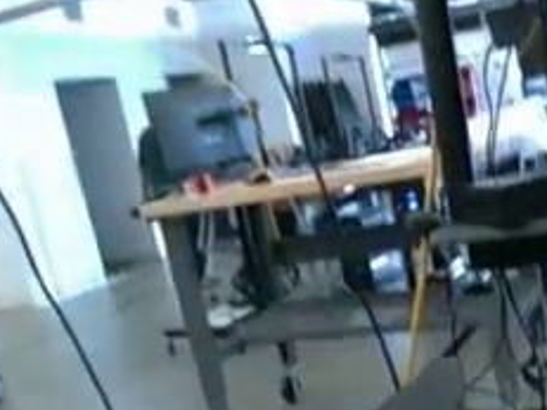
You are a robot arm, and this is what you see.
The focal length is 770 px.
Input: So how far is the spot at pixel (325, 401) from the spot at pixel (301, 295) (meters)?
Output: Around 0.58 m
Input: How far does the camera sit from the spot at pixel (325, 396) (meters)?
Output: Around 3.36 m
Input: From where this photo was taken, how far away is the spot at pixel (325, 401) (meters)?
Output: Around 3.32 m
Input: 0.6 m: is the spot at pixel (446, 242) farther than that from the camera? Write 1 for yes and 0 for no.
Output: 1
